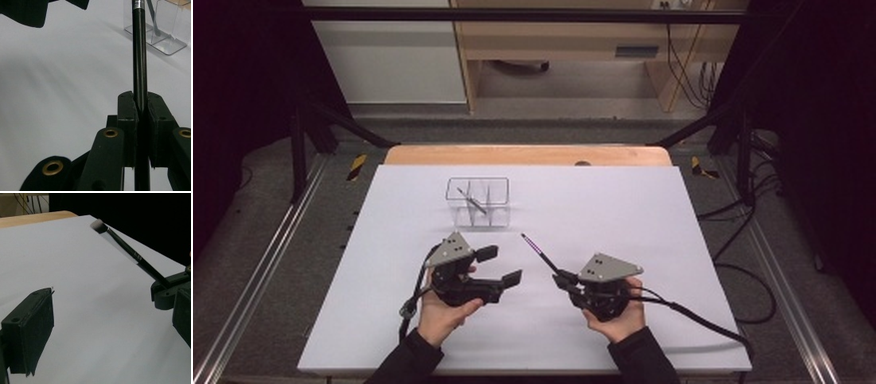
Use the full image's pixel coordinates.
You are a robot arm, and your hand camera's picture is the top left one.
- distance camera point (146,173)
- 7.9 cm
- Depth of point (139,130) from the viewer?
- 7.7 cm
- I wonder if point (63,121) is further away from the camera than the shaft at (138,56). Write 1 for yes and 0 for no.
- 1
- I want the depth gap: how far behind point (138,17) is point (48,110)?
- 15.5 cm
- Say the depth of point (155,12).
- 26.4 cm
